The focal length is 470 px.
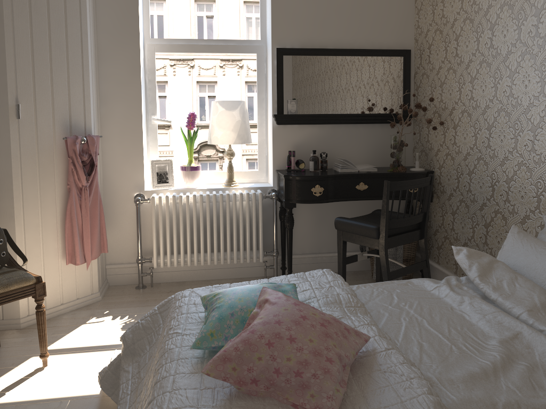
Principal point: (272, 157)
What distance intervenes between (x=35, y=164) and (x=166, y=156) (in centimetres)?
107

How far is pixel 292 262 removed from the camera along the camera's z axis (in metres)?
3.65

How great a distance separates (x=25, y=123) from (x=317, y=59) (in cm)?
203

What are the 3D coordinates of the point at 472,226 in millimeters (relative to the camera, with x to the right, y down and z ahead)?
(1242, 433, 2934)

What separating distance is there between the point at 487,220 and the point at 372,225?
69 centimetres

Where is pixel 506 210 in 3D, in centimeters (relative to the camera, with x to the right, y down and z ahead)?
(129, 29, 260)

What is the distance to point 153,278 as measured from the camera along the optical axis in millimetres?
3488

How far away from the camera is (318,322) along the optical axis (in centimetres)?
128

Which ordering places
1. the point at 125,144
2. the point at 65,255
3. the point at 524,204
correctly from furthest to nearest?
the point at 125,144 → the point at 65,255 → the point at 524,204

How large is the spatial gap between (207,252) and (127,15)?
5.85 feet

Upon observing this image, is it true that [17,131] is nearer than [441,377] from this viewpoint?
No

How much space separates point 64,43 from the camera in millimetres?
2911

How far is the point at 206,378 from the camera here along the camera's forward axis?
4.20ft

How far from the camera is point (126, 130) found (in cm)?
339

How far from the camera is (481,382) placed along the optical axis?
4.18 feet

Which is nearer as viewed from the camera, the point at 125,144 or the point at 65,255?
the point at 65,255

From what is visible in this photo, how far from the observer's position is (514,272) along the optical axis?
189 centimetres

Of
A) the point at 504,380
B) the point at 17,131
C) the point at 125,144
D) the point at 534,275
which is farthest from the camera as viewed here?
the point at 125,144

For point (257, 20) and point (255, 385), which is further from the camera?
point (257, 20)

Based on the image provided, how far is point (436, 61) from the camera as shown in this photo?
333 cm

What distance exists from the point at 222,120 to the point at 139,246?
3.55 ft

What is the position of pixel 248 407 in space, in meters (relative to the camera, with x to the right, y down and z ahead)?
(-0.06, 0.61, 1.14)

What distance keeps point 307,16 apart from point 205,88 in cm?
96
